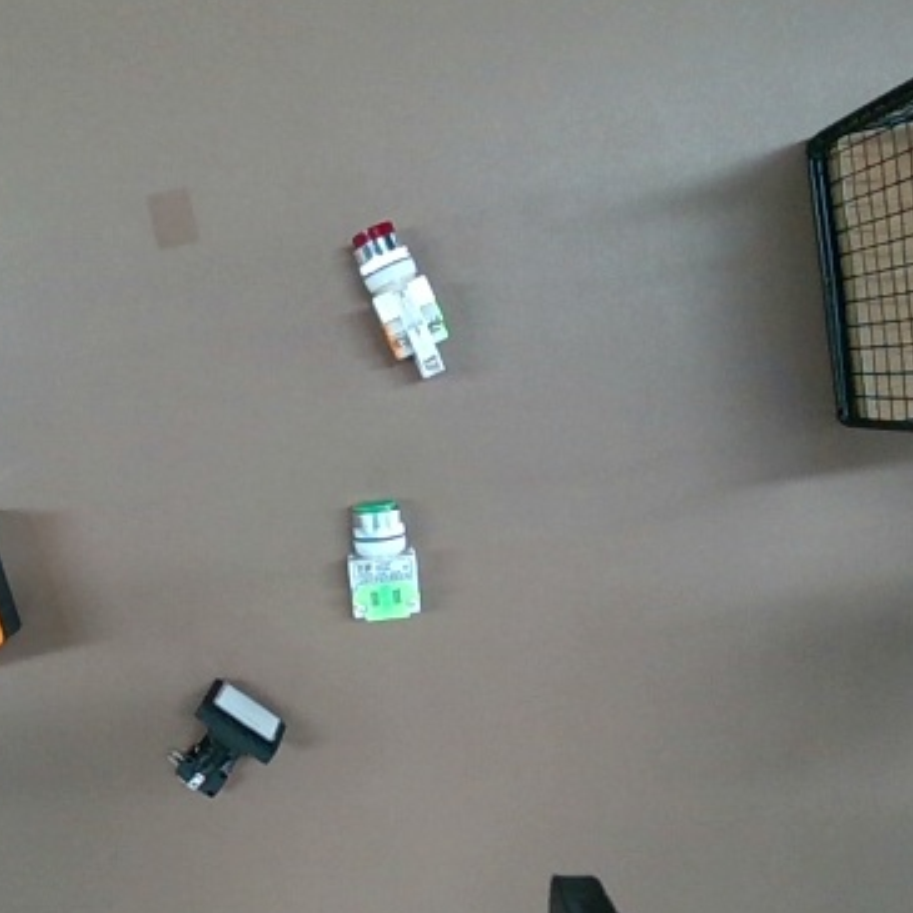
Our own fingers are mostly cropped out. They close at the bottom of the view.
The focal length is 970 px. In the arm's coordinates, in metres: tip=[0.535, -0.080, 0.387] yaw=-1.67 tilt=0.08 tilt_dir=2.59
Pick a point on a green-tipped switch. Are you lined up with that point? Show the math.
Green-tipped switch: at (383, 564)
Spot straight below the gripper: (337, 534)
Offset right in the picture ≈ 0.025 m
Offset up in the picture ≈ -0.013 m
Picture right, in the arm's axes = (cos(yaw), sin(yaw)) = (cos(-1.67), sin(-1.67)) = (-0.099, -0.995)
Picture up, in the arm's axes = (-sin(yaw), cos(yaw)) = (0.995, -0.099)
Move = offset right × picture right + offset up × picture up = 0.025 × (-0.099, -0.995) + (-0.013) × (0.995, -0.099) = (-0.015, -0.024) m
New position = tip + move = (0.535, -0.080) + (-0.015, -0.024) = (0.520, -0.104) m
Distance to move = √((-0.015)² + (-0.024)²) = 0.028 m
Lined up (within 0.02 m)? 0.028 ≥ 0.02, so no
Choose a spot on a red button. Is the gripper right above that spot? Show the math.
Red button: at (398, 301)
Spot straight below the gripper: (337, 534)
Offset right in the picture ≈ 0.035 m
Offset up in the picture ≈ 0.127 m
Picture right, in the arm's axes = (cos(yaw), sin(yaw)) = (cos(-1.67), sin(-1.67)) = (-0.099, -0.995)
Picture up, in the arm's axes = (-sin(yaw), cos(yaw)) = (0.995, -0.099)
Move = offset right × picture right + offset up × picture up = 0.035 × (-0.099, -0.995) + 0.127 × (0.995, -0.099) = (0.123, -0.047) m
New position = tip + move = (0.535, -0.080) + (0.123, -0.047) = (0.658, -0.127) m
Distance to move = √(0.123² + (-0.047)²) = 0.132 m
Lined up (within 0.02 m)? 0.132 ≥ 0.02, so no
